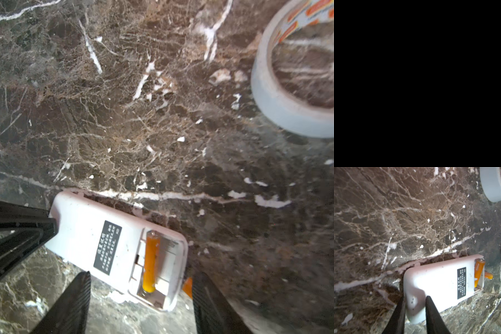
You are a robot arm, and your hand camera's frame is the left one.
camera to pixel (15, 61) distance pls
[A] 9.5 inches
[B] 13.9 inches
A
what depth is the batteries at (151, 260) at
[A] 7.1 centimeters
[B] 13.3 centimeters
B
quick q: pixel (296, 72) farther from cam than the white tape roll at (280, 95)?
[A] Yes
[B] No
A
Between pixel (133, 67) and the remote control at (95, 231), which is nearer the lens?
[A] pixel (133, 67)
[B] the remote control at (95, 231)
B
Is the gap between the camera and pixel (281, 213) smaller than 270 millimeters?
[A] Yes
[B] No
A
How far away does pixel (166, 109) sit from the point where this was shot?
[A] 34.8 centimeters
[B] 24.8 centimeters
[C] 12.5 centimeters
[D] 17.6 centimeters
D
